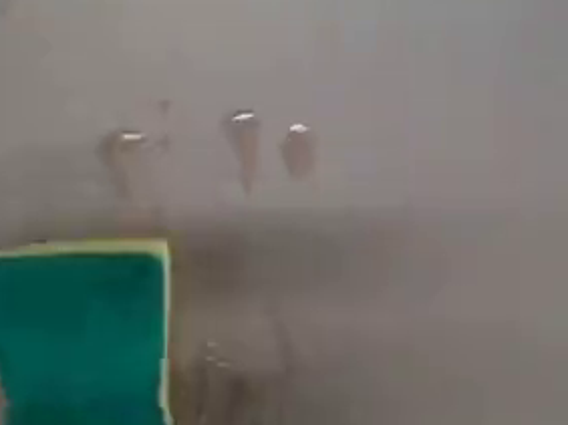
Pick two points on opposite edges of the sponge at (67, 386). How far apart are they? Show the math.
Real span ≈ 5.6 cm
Opposite edges: (4, 390), (165, 381)
Apparent span = sqrt((165 - 4)^2 + (390 - 381)^2) = 161 px
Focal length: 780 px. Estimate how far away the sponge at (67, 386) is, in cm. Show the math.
Depth = focal length * real span / apparent span = 780 * 5.6 / 161 = 27.1 cm
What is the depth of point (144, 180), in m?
0.286
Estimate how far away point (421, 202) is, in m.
0.288
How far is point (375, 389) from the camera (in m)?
0.300
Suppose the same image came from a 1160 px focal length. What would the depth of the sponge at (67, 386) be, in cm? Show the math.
Depth = focal length * real span / apparent span = 1160 * 5.6 / 161 = 40.3 cm
